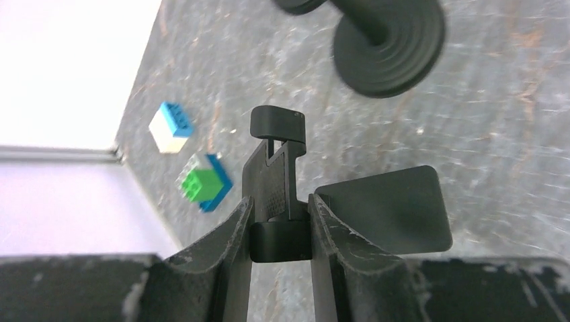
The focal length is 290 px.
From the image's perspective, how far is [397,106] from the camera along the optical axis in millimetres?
288

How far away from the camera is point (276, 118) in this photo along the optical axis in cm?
14.3

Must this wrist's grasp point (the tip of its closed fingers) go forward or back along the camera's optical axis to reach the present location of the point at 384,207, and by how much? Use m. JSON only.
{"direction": "forward", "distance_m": 0.102}

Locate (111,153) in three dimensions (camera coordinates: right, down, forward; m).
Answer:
(-0.431, -0.021, 0.698)

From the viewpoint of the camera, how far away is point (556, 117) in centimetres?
21.8

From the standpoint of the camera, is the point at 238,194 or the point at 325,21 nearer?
the point at 325,21

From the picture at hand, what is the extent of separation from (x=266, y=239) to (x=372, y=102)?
9.04 inches

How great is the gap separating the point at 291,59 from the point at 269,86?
0.148ft

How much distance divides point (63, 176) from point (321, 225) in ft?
2.27

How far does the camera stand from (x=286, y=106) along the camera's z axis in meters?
0.37

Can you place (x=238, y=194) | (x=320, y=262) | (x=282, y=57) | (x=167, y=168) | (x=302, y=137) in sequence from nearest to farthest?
(x=320, y=262)
(x=302, y=137)
(x=282, y=57)
(x=238, y=194)
(x=167, y=168)

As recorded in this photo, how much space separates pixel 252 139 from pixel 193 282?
0.36 metres

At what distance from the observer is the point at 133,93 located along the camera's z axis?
2.000ft

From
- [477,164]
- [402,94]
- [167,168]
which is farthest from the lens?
[167,168]

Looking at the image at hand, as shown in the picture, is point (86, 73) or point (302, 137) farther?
point (86, 73)

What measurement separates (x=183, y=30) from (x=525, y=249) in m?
0.55

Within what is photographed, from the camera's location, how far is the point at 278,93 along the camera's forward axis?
0.38 meters

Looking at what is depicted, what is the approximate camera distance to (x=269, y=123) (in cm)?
14.1

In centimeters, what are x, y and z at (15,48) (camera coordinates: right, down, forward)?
(-46.0, -19.0, 48.4)

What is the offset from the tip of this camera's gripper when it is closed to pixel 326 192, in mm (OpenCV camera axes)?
(38, 12, 136)

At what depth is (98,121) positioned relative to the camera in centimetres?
64.9

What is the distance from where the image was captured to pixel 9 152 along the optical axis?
55.5 cm

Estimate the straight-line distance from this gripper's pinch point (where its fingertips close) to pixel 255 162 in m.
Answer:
0.03

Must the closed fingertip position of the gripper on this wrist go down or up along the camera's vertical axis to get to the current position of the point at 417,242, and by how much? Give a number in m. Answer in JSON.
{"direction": "down", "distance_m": 0.046}

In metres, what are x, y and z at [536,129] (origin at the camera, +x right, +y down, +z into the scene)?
(0.193, -0.025, 0.225)

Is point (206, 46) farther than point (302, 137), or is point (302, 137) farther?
point (206, 46)

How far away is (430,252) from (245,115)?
289 millimetres
